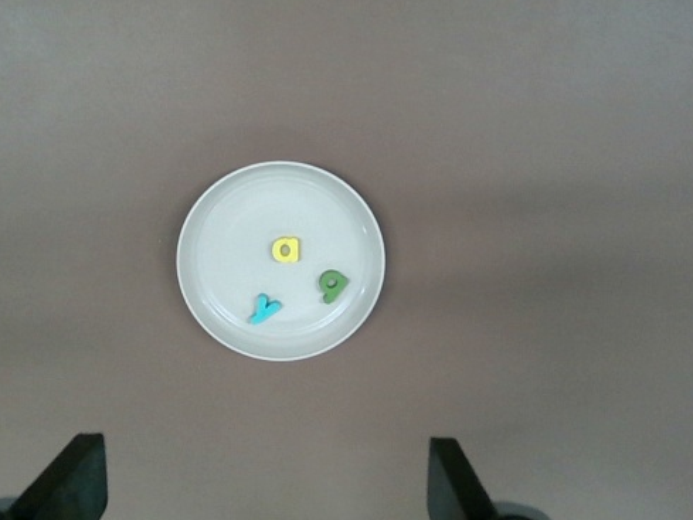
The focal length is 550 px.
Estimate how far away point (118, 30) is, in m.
0.490
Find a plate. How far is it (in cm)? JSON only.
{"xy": [281, 261], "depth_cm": 53.9}
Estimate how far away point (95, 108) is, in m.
0.507
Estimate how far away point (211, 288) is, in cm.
54.6
